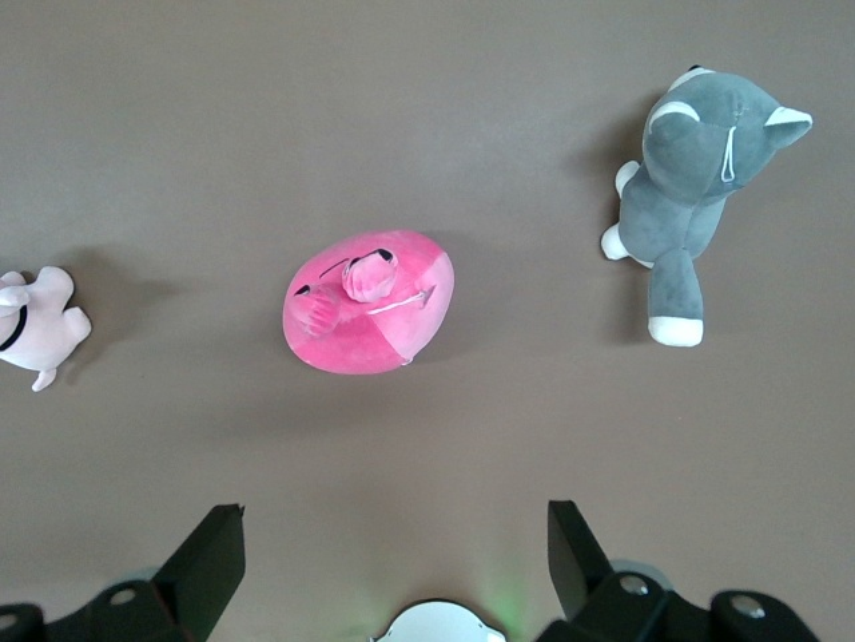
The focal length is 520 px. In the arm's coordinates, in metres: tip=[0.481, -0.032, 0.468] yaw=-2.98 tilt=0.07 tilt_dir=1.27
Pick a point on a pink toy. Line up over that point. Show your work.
Pink toy: at (366, 304)
Where the gripper would land: (427, 318)
Offset right in the picture ≈ -0.054 m
Offset up in the picture ≈ 0.020 m
Picture right, in the arm's axes = (cos(yaw), sin(yaw)) = (cos(-2.98), sin(-2.98)) = (-0.987, -0.161)
Picture up, in the arm's axes = (-sin(yaw), cos(yaw)) = (0.161, -0.987)
Move = offset right × picture right + offset up × picture up = -0.054 × (-0.987, -0.161) + 0.020 × (0.161, -0.987) = (0.057, -0.011) m
Goal = tip + move = (0.481, -0.032) + (0.057, -0.011) = (0.538, -0.043) m
Length of the move = √(0.057² + (-0.011)²) = 0.058 m
Lined up before moving (within 0.02 m)? 0.058 ≥ 0.02, so no
